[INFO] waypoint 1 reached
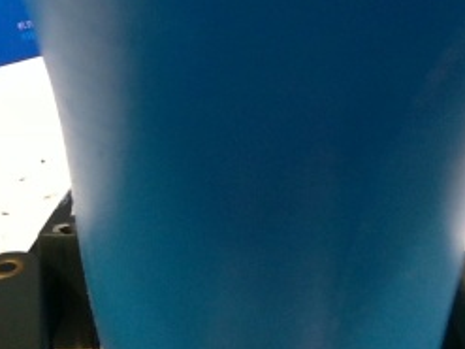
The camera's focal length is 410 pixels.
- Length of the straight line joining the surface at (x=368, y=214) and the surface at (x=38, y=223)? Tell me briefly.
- About 17.1 centimetres apart.
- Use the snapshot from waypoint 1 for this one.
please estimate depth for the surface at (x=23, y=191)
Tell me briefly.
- About 19.8 centimetres from the camera.
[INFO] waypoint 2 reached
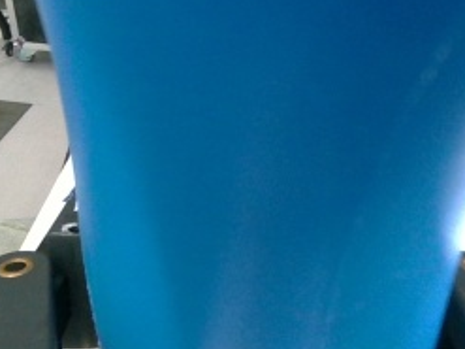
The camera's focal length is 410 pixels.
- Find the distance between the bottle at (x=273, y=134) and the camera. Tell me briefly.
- 4.3 centimetres from the camera.
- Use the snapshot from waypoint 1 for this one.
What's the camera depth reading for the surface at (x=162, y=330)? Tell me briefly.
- It's about 6.0 centimetres away.
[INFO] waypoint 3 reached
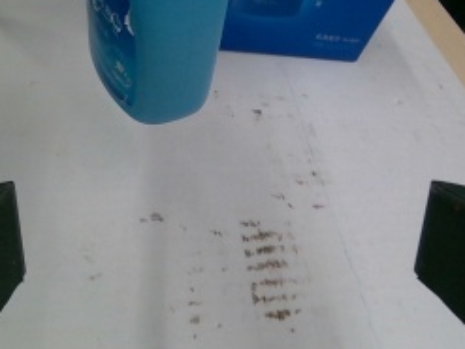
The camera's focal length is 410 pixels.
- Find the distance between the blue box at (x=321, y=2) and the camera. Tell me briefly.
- 38.8 centimetres, roughly.
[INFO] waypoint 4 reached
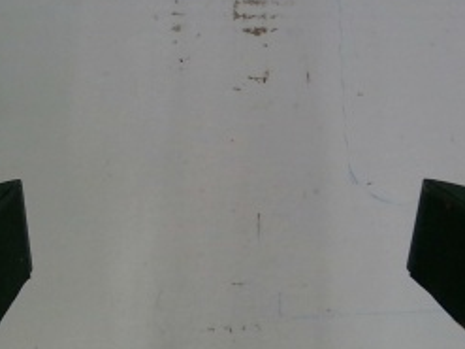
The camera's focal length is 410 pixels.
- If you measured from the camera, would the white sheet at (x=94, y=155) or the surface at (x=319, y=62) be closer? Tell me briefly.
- Closer: the white sheet at (x=94, y=155)
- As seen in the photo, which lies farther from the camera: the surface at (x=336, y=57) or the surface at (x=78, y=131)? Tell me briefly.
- The farther one is the surface at (x=336, y=57).
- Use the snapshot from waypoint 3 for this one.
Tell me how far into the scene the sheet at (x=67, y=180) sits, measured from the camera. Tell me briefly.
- The camera is 28.5 centimetres from the sheet at (x=67, y=180).
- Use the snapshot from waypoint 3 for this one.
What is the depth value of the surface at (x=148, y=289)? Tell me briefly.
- I'd estimate 25.5 centimetres.
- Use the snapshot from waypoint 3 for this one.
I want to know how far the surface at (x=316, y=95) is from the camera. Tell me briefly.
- Somewhere near 40.8 centimetres.
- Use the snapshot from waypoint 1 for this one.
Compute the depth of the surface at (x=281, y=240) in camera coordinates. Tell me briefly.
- 5.0 centimetres.
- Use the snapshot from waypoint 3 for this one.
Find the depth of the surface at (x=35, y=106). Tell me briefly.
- It's roughly 31.7 centimetres from the lens.
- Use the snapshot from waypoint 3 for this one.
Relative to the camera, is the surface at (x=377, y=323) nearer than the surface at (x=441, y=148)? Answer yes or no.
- yes
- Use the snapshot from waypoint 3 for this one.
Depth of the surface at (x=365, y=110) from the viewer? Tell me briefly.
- It's about 41.2 centimetres away.
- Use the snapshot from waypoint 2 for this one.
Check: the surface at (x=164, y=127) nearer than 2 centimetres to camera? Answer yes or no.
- no
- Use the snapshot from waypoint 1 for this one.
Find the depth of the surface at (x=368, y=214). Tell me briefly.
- 4.9 centimetres.
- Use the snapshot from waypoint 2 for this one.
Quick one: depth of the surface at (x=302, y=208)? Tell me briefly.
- Its depth is about 4.8 centimetres.
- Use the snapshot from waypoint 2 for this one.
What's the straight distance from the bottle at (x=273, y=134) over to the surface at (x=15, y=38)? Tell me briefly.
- Roughly 230.6 centimetres.
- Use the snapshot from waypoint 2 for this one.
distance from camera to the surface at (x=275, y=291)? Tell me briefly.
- Around 5.4 centimetres.
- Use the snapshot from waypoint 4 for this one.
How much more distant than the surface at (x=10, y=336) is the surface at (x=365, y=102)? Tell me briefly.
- 7.3 centimetres farther.
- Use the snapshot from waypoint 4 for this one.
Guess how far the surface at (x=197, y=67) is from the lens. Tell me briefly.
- Around 27.2 centimetres.
